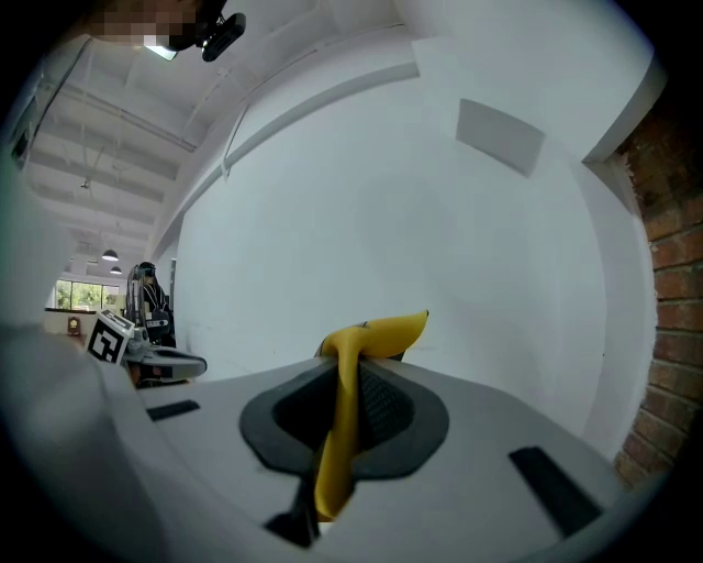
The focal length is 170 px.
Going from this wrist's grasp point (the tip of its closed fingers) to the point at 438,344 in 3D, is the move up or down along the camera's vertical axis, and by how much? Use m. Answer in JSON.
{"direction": "down", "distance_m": 0.108}

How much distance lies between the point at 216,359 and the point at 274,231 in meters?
0.774

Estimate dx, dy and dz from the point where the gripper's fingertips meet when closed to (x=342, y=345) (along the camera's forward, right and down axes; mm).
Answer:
(-3, 0, -8)

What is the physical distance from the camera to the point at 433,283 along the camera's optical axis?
0.372 m

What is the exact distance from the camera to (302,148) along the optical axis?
0.613 m

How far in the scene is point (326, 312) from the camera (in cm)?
47.2

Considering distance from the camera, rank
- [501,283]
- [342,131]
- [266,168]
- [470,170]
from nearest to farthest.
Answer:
[501,283]
[470,170]
[342,131]
[266,168]

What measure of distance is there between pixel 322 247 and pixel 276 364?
44.8 cm

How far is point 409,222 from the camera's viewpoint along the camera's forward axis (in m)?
0.410

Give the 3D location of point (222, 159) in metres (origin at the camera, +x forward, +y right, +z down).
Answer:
(0.842, -0.913, -0.820)

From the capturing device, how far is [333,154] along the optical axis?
1.768ft

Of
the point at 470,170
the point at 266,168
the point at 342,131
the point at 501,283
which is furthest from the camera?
the point at 266,168

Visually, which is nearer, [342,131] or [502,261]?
[502,261]

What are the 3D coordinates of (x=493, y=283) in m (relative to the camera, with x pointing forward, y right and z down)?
(0.315, 0.328, 0.015)

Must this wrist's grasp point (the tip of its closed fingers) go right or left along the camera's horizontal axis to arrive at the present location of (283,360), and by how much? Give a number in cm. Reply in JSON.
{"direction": "left", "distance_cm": 23.0}

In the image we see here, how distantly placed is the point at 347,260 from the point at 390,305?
0.564 ft

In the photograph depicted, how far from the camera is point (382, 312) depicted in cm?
41.1

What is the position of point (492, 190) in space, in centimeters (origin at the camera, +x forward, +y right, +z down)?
(32.8, 36.8, -22.5)

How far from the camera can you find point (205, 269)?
0.834 m

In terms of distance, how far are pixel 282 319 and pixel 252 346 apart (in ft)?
0.747

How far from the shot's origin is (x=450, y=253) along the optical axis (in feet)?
1.190

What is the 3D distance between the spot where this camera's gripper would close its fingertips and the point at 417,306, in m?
0.320

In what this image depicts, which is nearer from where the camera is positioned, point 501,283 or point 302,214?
point 501,283

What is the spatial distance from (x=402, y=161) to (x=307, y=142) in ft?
1.533

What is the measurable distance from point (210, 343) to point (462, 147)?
4.703 ft

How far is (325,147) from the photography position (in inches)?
22.05

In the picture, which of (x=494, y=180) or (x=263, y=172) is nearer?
(x=494, y=180)
